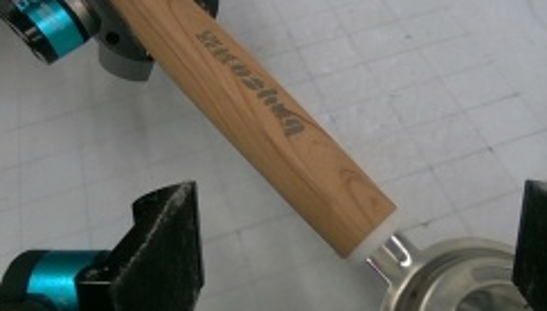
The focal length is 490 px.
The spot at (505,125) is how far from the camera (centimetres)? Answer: About 17.8 cm.
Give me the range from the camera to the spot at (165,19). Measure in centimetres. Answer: 13.8 cm or so.
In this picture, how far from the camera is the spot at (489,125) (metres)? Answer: About 0.179 m.
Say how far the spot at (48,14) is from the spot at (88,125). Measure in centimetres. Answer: Estimated: 6.9 cm.
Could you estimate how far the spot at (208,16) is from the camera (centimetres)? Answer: Somewhere near 14.3 cm.
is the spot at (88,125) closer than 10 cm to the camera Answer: Nope
